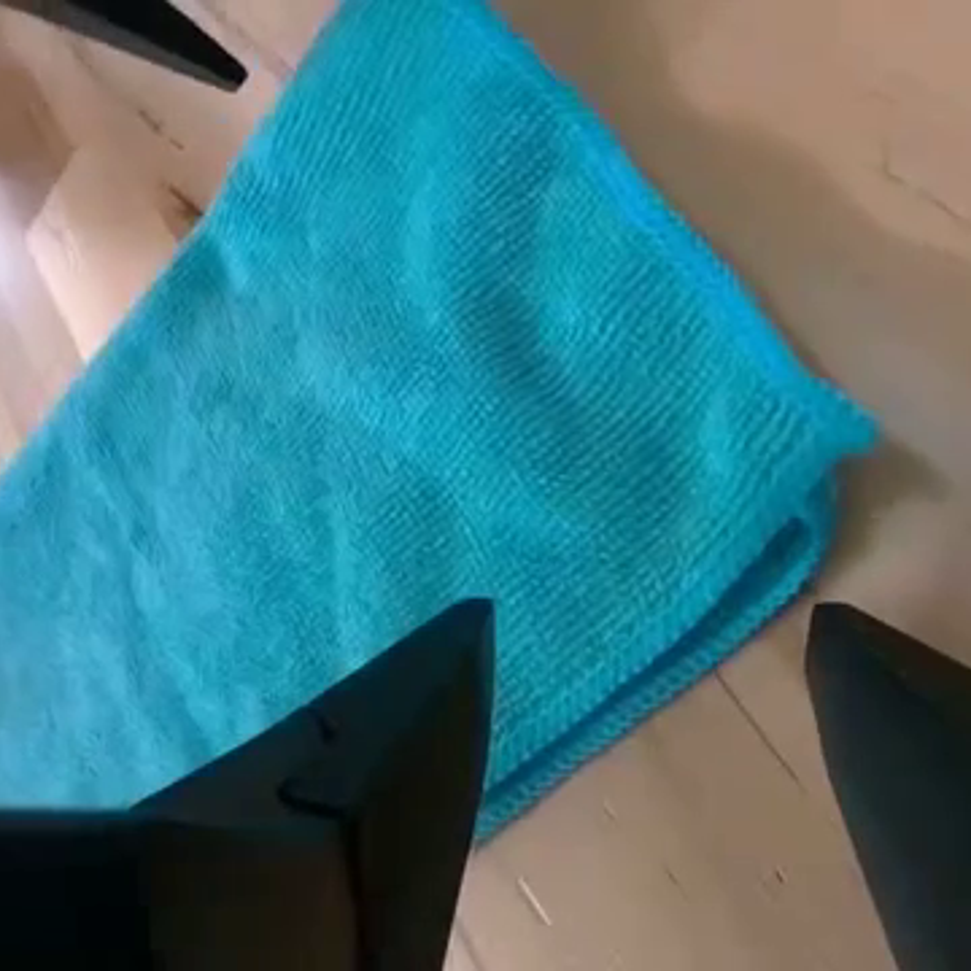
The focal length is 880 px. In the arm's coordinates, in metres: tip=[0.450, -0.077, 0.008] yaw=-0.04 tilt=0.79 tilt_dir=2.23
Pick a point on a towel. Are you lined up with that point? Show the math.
Towel: at (449, 392)
Going straight down, the gripper lands at: (713, 648)
Error right in the image ≈ -0.045 m
Error up in the image ≈ 0.044 m
Image right, in the arm's axes = (cos(yaw), sin(yaw)) = (cos(-0.04), sin(-0.04)) = (0.999, -0.040)
Image up, in the arm's axes = (-sin(yaw), cos(yaw)) = (0.040, 0.999)
Move = error right * image right + error up * image up = -0.045 * (0.999, -0.040) + 0.044 * (0.040, 0.999) = (-0.043, 0.046) m
Goal = tip + move = (0.450, -0.077) + (-0.043, 0.046) = (0.407, -0.031) m
Distance to move = sqrt((-0.043)^2 + 0.046^2) = 0.063 m
Lined up (within 0.02 m)? 0.063 >= 0.02, so no
